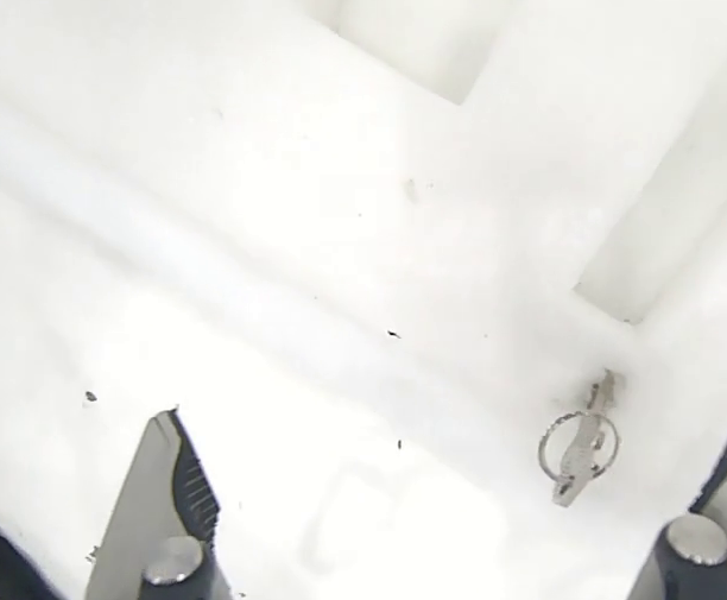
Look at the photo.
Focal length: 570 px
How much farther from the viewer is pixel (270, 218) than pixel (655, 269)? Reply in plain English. Measured from the camera, pixel (270, 218) sits behind pixel (655, 269) by 0.042 m.
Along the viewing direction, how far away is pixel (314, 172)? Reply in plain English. Looking through the camera, pixel (314, 172) is about 0.166 m away.
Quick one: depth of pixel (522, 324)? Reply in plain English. From where the picture was taken, pixel (522, 324) is about 0.160 m away.
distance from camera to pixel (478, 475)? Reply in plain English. The distance between the lens and pixel (478, 475) is 0.196 m.
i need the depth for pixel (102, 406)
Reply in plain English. Relative to the camera, pixel (102, 406) sits at a depth of 0.250 m.
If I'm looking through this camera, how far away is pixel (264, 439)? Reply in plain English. Pixel (264, 439) is at a depth of 0.225 m.
